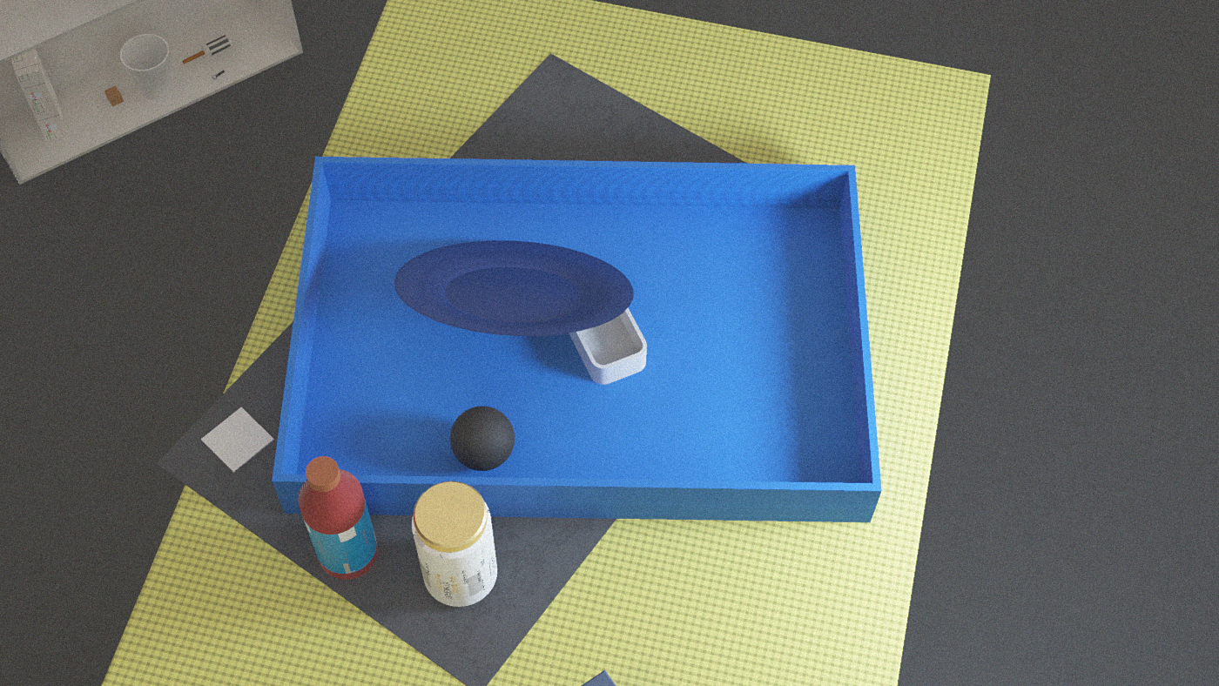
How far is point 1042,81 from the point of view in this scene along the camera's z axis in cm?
296.8

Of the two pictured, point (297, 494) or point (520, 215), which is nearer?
point (297, 494)

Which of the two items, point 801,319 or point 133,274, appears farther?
point 133,274

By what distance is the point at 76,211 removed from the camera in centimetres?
279.7

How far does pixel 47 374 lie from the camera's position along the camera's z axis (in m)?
2.63

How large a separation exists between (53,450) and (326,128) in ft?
2.47

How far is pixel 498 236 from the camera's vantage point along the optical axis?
1.82 m

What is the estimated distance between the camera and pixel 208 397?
261.0 centimetres

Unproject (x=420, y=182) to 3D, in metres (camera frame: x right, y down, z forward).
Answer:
(-0.212, -0.181, 1.810)

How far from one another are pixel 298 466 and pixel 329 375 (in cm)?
11.1

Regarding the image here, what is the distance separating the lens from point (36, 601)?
7.961ft

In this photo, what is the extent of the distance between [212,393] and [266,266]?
25.6cm

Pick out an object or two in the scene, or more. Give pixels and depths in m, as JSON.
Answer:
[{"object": "ball", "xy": [481, 438], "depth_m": 1.616}, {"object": "jar", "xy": [454, 543], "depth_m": 1.471}]

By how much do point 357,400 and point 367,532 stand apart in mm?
197

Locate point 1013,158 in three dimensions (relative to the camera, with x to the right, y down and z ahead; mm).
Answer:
(723, -330, 2875)

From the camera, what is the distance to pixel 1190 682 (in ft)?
7.80

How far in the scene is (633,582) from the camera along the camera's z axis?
5.280ft

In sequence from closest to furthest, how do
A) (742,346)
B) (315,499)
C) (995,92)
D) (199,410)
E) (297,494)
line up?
(315,499)
(297,494)
(742,346)
(199,410)
(995,92)
